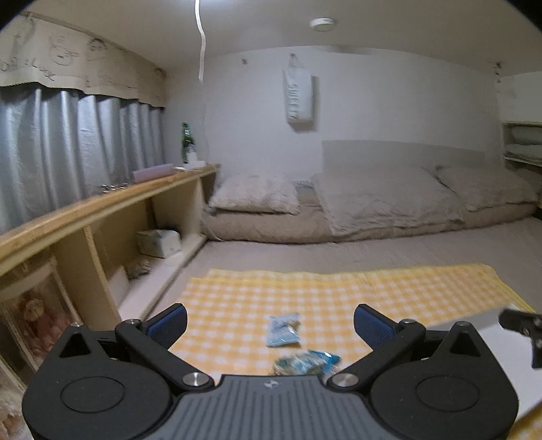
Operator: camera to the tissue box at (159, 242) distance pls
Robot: Roughly 0.845 m from the viewpoint.
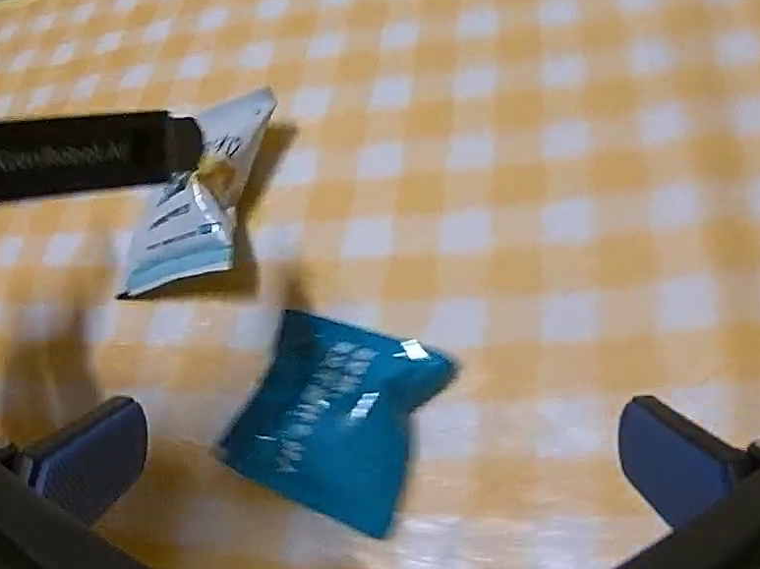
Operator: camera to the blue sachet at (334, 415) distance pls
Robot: Roughly 0.230 m from the viewpoint.
